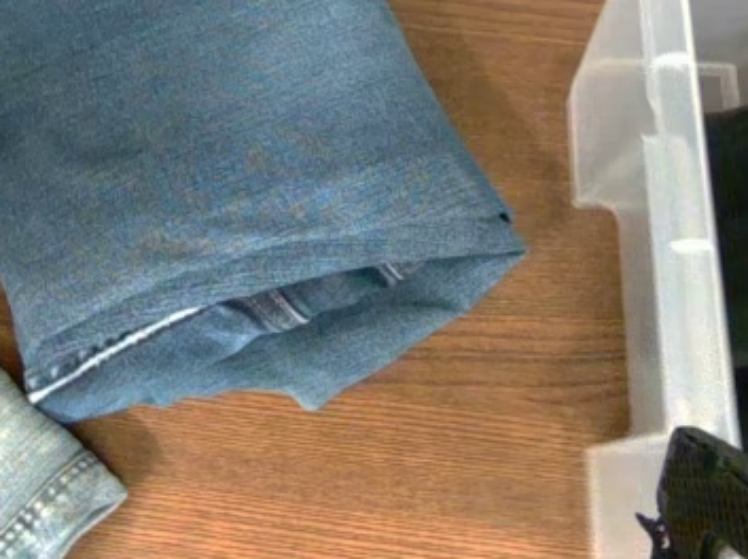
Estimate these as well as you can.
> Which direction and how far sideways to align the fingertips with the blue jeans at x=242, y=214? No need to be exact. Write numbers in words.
Thirty-three millimetres left.
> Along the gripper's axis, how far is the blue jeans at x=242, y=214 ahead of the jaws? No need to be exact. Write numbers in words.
One hundred fifty-seven millimetres.
